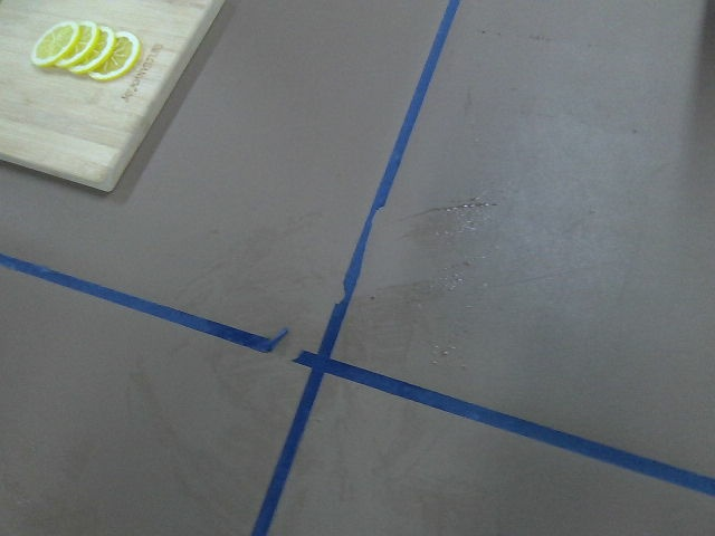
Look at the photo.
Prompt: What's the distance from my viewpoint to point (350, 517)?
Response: 33.1 centimeters

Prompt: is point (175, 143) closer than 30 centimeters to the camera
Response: no

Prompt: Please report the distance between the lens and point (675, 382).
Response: 32.9 centimeters

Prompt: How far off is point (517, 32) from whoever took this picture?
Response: 45.5 centimeters

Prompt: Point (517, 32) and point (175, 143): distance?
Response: 32.1 centimeters

